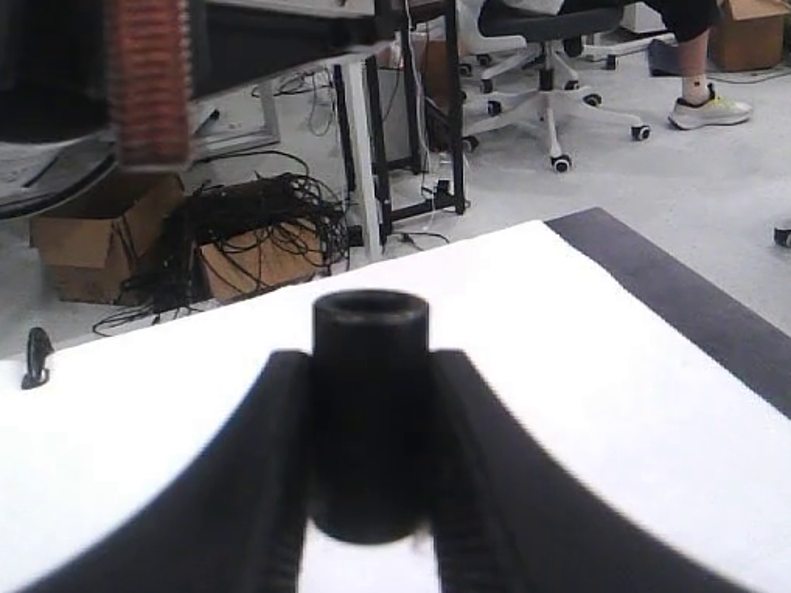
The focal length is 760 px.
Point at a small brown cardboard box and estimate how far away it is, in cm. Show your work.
Location: (92, 241)
Edge pixels: (31, 239), (156, 239)
Size in pixels = 156 - 31 = 125 px
True size ≈ 32.4 cm
Distance = focal length · true size / size in pixels = 760 · 32.4 / 125 = 197.0 cm
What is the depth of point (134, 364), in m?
0.68
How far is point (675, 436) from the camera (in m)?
0.54
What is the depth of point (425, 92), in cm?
261.9
